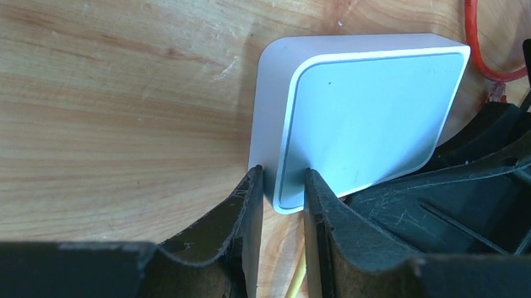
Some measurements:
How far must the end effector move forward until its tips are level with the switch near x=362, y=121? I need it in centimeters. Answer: The switch near x=362, y=121 is 1.8 centimeters ahead.
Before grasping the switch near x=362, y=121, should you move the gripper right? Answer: yep
